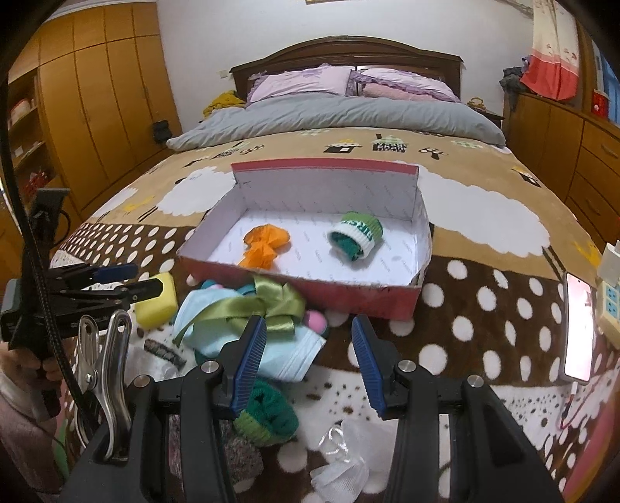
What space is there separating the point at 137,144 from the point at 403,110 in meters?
2.41

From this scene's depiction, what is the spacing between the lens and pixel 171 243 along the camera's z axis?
0.36 meters

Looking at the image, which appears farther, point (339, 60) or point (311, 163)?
point (339, 60)

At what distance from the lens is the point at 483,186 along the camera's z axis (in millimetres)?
398

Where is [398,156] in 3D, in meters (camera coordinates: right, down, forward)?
(0.223, -0.265, 0.540)

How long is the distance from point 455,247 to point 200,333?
0.30m

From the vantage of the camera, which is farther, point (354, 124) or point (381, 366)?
point (354, 124)

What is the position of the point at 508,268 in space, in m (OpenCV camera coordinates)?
(0.263, 0.011, 0.236)

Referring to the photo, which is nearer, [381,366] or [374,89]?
[381,366]

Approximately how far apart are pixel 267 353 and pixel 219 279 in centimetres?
12.6

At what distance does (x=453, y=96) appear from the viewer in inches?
42.61

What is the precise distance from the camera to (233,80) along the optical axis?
181.6 cm

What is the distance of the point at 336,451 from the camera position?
0.455 feet

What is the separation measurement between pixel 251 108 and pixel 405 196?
4.851 feet

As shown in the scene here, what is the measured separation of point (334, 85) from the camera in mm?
1213

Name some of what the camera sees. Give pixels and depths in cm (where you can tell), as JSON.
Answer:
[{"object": "pale blue fabric face mask", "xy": [289, 358], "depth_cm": 15.8}, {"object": "phone", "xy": [579, 332]}, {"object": "crumpled orange cloth bow", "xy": [266, 242], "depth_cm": 29.5}, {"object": "shiny olive-green ribbon bow", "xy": [271, 301], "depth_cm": 19.5}, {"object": "wide bed", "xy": [484, 232], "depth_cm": 29.0}, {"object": "small pink pompom", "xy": [316, 321], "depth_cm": 21.4}]

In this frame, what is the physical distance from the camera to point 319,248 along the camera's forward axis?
0.986 feet

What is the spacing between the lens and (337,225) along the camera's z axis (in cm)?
27.0
